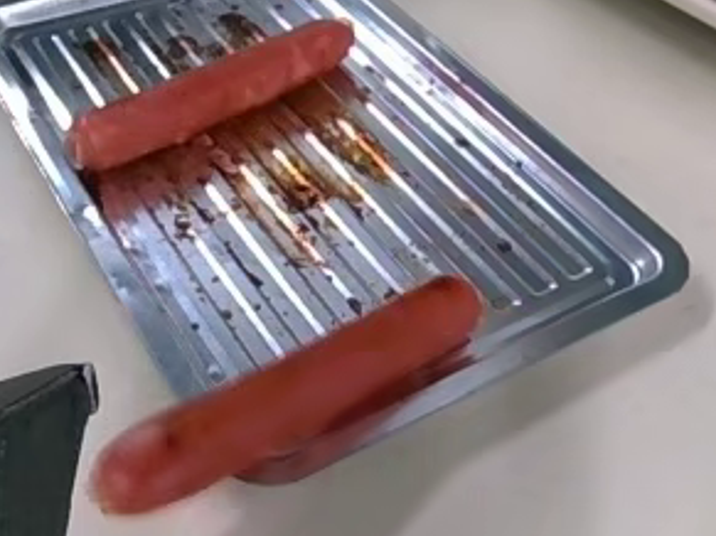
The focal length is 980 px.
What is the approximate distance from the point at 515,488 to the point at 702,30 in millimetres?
233

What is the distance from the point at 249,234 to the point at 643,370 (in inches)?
4.72

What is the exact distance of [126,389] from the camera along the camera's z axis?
24.7 centimetres

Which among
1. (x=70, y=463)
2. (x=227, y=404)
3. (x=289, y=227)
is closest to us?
(x=70, y=463)

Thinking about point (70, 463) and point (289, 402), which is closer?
point (70, 463)

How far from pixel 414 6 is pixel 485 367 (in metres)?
0.196

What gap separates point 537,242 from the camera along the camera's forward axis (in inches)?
11.32

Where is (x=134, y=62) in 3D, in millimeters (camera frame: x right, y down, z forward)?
(-78, -72, 346)

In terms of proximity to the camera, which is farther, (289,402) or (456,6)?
(456,6)

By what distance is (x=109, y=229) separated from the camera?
0.937ft

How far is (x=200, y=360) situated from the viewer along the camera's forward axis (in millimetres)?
249

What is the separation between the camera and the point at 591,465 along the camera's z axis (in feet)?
0.759

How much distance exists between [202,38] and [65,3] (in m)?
0.053

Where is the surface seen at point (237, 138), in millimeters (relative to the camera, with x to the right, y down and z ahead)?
(-39, -42, 321)

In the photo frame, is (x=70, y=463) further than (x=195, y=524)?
No

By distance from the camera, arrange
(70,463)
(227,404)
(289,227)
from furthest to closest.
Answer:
1. (289,227)
2. (227,404)
3. (70,463)

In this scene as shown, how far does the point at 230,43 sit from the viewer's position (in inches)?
14.12

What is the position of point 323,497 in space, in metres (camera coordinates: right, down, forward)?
(-0.008, 0.054, 0.226)

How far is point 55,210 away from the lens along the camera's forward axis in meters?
0.299

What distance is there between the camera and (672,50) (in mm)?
371

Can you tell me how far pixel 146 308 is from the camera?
0.860 ft

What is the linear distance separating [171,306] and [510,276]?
0.312 feet

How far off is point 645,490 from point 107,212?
171 mm
